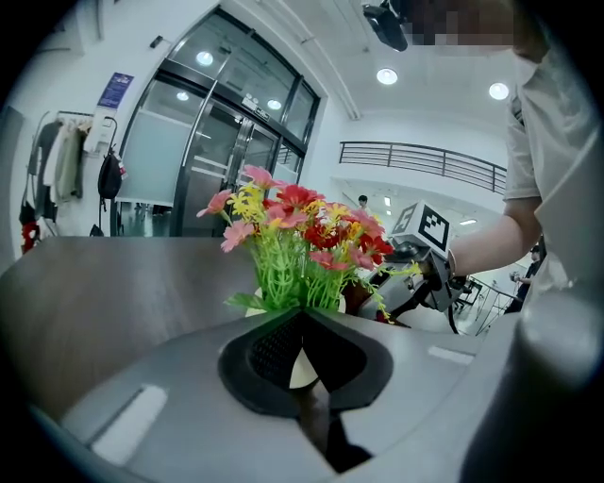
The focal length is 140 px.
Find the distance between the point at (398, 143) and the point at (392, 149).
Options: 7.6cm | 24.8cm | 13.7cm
24.8cm

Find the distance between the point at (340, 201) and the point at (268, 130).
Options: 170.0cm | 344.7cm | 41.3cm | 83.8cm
344.7cm

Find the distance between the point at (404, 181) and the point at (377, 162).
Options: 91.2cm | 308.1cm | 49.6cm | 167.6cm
91.2cm

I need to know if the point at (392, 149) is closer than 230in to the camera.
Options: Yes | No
Yes

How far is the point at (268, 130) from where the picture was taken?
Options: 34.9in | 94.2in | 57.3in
94.2in

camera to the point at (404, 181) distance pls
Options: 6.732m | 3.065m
3.065m

